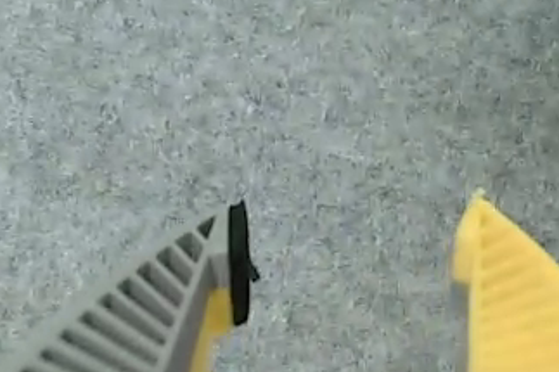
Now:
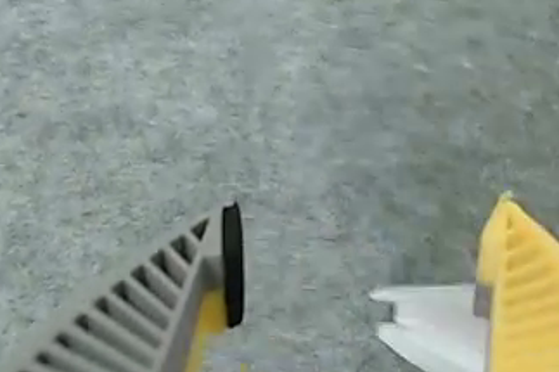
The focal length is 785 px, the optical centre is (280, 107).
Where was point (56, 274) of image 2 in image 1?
[264, 9]
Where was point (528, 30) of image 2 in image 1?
out of view
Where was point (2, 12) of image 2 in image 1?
out of view
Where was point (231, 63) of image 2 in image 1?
out of view
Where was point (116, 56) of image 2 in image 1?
out of view
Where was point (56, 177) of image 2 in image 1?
out of view
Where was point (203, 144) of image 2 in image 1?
out of view
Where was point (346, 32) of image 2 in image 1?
out of view
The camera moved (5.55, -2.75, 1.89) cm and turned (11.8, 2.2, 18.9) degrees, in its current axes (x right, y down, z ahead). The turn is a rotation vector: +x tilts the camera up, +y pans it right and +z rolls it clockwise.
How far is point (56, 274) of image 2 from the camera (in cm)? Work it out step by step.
Match in image 1: (264, 9)
Lens distortion: small
Without the rotation = (264, 9) rotated by (-11.8, -2.2, -18.9) degrees = (230, 184)
Shift in x = 230 - 56 = 174 px
Pixels from centre = 230 - 280 = -50 px
Depth = (focal length · move right - pixels from centre · move ahead) / shift = (785 · 5.55 - (-50) · 1.89) / 174 = (4356.75 - (-94.5)) / 174 = 4451.25 / 174 = 25.6 cm
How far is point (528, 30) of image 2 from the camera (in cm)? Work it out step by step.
Match in image 1: out of view, so can't triangulate
Depth by eye ≈ 29.9 cm
